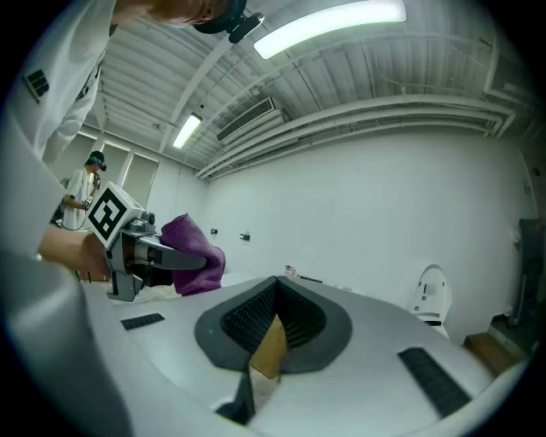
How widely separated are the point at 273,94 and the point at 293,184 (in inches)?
51.02

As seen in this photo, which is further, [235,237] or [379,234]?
[235,237]

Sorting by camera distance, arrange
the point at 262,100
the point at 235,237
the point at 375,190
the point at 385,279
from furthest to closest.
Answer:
the point at 235,237, the point at 262,100, the point at 375,190, the point at 385,279

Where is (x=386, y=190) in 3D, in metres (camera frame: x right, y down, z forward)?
(1.210, -0.253, 1.131)

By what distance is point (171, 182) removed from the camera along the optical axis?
262.4 centimetres

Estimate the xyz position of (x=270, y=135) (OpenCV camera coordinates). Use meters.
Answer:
(-0.069, -1.104, 1.635)

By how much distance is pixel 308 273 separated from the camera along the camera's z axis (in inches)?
56.72

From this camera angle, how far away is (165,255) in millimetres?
116

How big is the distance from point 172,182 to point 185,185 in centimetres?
34.1

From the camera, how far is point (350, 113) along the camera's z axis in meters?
1.294

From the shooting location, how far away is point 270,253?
179.7 cm

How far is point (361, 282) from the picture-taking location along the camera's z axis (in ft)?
3.615

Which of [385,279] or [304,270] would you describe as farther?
[304,270]

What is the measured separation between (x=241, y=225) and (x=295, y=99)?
215.2 centimetres

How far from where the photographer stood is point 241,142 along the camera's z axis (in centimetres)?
193.1

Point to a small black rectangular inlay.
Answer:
(435, 379)

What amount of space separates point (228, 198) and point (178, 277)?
107.46 inches

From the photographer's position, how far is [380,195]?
1.168 metres
